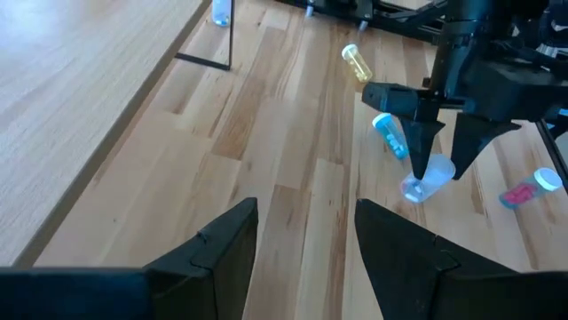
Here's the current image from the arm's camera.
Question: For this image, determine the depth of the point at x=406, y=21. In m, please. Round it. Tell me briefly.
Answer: The point at x=406, y=21 has a depth from the camera of 0.55 m.

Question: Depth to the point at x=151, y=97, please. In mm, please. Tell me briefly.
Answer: Along the camera's viewing axis, the point at x=151, y=97 is 372 mm out.

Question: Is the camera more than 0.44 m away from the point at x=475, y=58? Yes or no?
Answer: No.

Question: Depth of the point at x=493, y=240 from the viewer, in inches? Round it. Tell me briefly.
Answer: The estimated depth of the point at x=493, y=240 from the camera is 13 in.

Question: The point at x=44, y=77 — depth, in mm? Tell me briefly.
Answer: Relative to the camera, the point at x=44, y=77 sits at a depth of 177 mm.

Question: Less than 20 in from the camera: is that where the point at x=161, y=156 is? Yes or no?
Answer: Yes.

